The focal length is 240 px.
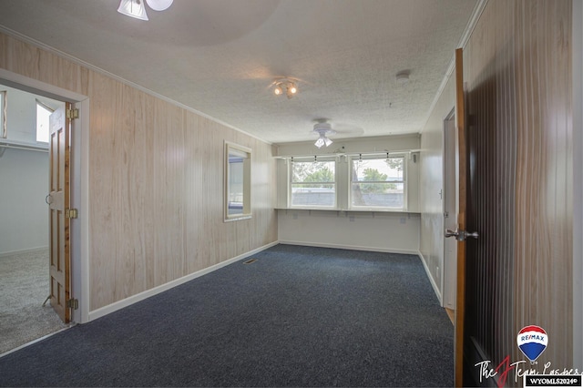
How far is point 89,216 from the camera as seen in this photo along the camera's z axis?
237 centimetres

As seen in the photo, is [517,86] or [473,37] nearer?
[517,86]

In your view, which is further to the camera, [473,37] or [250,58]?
[250,58]

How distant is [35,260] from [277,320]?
16.8 feet

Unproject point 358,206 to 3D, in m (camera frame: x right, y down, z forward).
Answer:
(1.54, 0.28, 5.52)

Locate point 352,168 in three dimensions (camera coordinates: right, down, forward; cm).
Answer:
(142, -58, 553)

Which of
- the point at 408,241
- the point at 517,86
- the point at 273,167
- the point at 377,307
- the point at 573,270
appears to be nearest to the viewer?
the point at 573,270

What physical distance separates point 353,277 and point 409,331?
4.82 feet

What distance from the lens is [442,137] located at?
2699 mm

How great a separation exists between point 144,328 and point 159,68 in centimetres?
254

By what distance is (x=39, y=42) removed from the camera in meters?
1.98

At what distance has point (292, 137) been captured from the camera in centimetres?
536

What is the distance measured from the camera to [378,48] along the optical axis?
81.0 inches

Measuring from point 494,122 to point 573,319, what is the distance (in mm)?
1081

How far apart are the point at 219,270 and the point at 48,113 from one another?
560cm

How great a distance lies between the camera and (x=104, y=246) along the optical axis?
2506mm

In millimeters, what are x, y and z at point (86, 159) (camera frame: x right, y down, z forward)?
(-2012, -335, 2346)

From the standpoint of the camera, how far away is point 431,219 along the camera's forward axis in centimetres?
349

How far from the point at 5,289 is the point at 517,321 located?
5318mm

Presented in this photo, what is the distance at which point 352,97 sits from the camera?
3125 millimetres

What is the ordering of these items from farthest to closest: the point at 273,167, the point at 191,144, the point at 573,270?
the point at 273,167 > the point at 191,144 > the point at 573,270

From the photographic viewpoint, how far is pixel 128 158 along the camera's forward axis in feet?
8.96

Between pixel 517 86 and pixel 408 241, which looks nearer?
pixel 517 86
